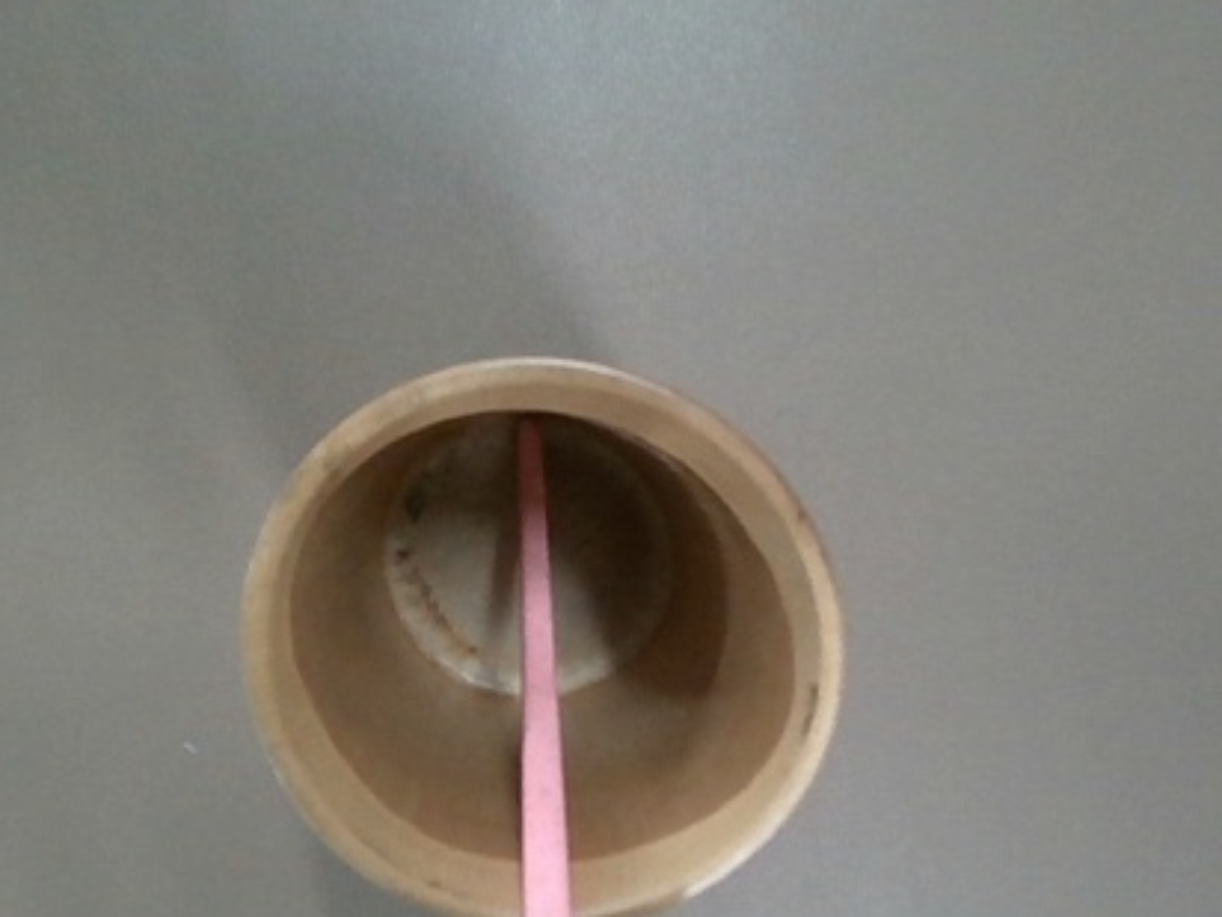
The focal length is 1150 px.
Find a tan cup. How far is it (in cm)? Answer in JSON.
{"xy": [701, 612], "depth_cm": 23.6}
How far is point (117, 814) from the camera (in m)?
0.277
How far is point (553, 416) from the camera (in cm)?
26.0
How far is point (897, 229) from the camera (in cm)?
27.3
